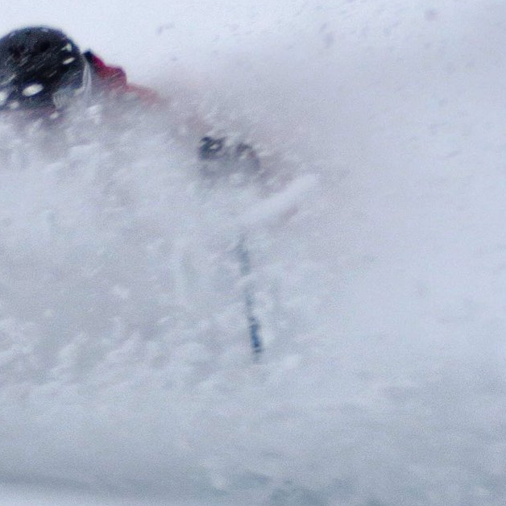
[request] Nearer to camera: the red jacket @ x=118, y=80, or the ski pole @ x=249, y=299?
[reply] Should be the ski pole.
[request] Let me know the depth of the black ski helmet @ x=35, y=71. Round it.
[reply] 2.9 m.
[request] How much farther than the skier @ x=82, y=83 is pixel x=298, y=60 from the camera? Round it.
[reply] Pixel x=298, y=60 is farther by 0.9 m.
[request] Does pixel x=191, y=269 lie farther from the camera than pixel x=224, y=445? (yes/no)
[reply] Yes
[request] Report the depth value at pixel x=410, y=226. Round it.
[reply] 3.2 m.
